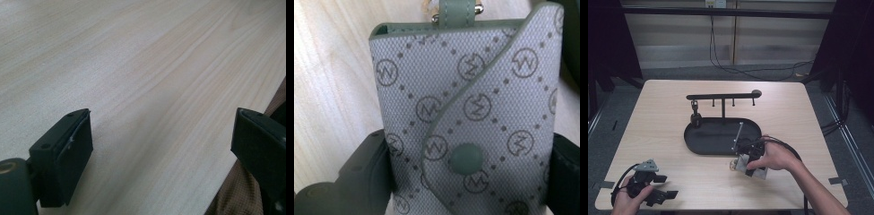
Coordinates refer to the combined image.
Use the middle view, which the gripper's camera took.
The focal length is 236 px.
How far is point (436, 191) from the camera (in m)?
0.079
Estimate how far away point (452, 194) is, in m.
0.079
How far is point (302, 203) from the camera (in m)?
0.062
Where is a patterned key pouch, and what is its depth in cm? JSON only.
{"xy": [464, 147], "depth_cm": 7.4}
